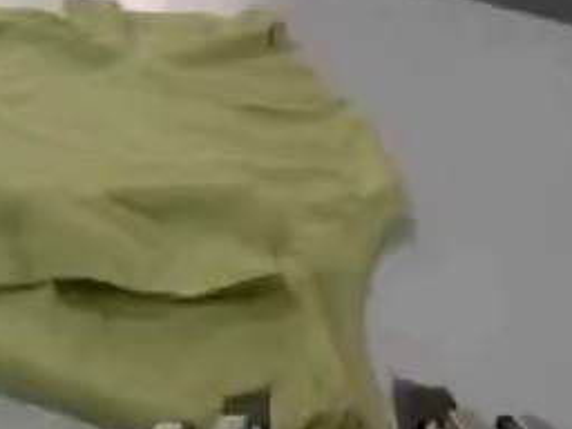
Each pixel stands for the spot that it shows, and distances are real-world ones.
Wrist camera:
- Distance of pixel <396, 235> relative to pixel <74, 18>?
- ~26.6 cm.
- Give me the range from the camera to pixel <369, 340>.
- ~29.5 cm.
- Now find how far pixel <32, 5> is from pixel <97, 291>.
- ~30.2 cm.
- How far is pixel <97, 291> from me, looking through this camera?
- ~29.2 cm.
